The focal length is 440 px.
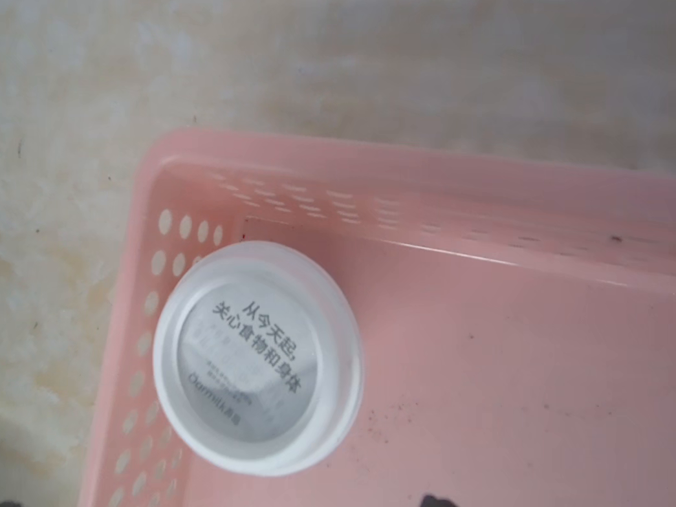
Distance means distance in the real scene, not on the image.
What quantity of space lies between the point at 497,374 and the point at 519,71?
0.117 meters

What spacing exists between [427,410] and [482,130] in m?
0.114

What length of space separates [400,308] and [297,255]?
73 millimetres

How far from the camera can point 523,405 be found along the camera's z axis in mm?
198

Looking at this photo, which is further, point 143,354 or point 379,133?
point 379,133

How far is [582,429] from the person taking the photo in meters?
0.195

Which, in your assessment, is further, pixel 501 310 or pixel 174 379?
pixel 501 310

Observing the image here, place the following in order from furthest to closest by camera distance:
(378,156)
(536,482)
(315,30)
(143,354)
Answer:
1. (315,30)
2. (536,482)
3. (143,354)
4. (378,156)

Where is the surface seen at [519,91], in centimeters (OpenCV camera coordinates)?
(7.1, -6.2, 20.6)

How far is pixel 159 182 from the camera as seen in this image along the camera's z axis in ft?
0.470

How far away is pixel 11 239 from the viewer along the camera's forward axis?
24.1 centimetres

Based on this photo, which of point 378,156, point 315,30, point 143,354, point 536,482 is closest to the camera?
point 378,156

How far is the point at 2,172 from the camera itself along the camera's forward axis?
9.58 inches

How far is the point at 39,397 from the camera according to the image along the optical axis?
9.19 inches

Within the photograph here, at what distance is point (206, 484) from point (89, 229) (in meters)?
0.149

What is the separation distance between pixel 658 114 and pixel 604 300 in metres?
0.068

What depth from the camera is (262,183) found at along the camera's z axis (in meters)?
0.154

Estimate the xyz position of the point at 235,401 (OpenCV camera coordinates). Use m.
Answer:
(-0.034, 0.045, 0.138)

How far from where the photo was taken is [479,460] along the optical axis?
0.653 feet

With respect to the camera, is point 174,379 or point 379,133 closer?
point 174,379

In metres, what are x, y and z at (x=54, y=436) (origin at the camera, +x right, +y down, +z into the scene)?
(-0.172, 0.106, 0.231)

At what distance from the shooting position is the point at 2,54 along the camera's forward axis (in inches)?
9.71

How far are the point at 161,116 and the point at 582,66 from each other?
19.3 cm
